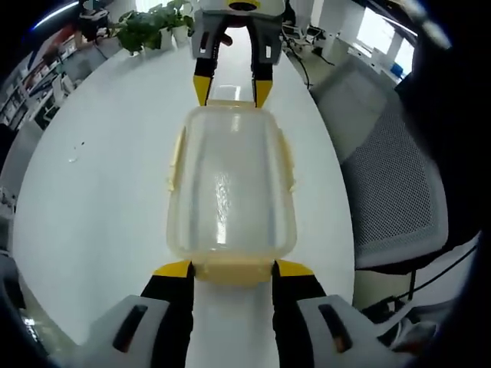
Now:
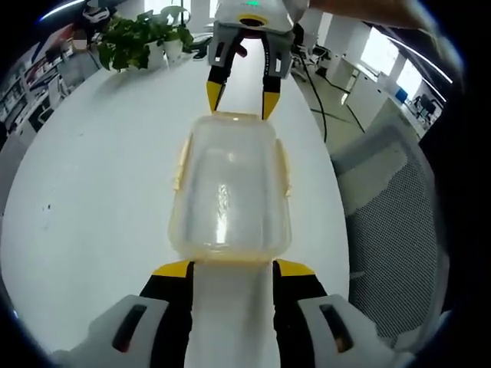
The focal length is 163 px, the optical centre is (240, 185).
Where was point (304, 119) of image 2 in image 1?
[288, 71]
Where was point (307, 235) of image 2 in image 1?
[292, 127]
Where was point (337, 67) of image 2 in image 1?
[332, 45]
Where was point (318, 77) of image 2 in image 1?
[314, 56]
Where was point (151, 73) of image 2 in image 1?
[161, 56]
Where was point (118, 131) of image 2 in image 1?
[147, 86]
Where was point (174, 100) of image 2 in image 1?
[189, 65]
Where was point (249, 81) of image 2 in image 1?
[245, 52]
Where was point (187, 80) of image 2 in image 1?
hidden
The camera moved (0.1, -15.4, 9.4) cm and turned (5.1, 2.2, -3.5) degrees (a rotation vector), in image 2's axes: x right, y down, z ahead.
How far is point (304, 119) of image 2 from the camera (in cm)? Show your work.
In image 1: (288, 71)
Lens distortion: too large to triangulate
Depth by eye ≈ 35.1 cm
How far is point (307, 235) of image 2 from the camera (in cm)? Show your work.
In image 1: (292, 127)
Lens distortion: too large to triangulate
Depth by eye ≈ 21.2 cm
